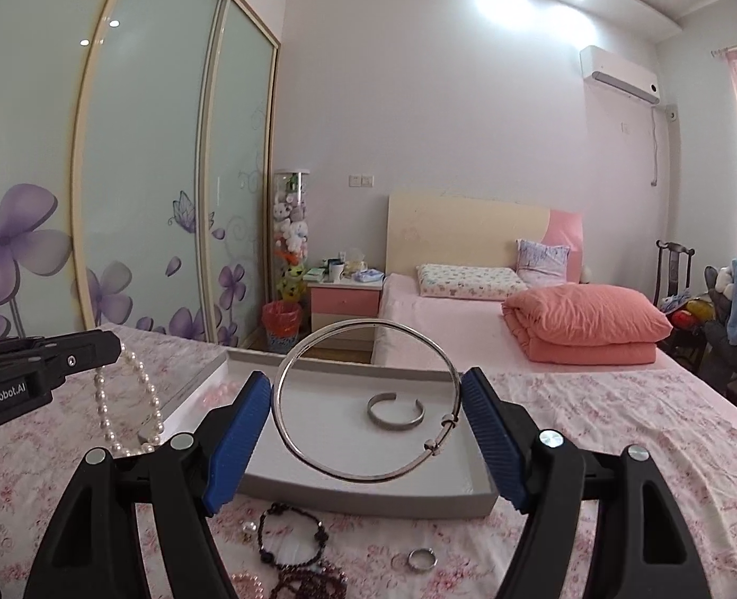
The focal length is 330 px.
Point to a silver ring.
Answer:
(422,561)

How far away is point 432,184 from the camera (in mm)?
2143

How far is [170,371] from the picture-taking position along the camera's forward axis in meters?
0.41

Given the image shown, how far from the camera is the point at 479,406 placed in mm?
97

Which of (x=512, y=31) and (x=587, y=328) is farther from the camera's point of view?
(x=512, y=31)

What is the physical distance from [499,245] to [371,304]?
98.4cm

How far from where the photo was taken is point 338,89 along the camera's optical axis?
200.7cm

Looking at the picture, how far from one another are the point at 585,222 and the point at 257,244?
97.32 inches

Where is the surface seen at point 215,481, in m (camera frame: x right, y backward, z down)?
(-0.036, -0.063, 0.044)

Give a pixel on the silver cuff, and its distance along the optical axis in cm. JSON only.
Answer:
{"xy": [396, 412], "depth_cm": 36.8}

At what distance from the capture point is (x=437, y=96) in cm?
196.5

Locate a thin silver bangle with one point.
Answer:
(368, 402)

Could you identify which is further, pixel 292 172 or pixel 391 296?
pixel 292 172

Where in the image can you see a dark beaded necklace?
[310, 595]

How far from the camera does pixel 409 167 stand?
2127 mm

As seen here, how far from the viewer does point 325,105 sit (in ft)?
6.71

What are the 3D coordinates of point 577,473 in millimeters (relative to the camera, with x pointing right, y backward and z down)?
(49, -57, 41)

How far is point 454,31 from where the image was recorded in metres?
1.79

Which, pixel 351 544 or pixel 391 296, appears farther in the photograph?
pixel 391 296

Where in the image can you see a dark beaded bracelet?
(291, 534)

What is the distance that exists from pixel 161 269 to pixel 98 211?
0.44m

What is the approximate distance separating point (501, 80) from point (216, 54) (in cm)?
193.0
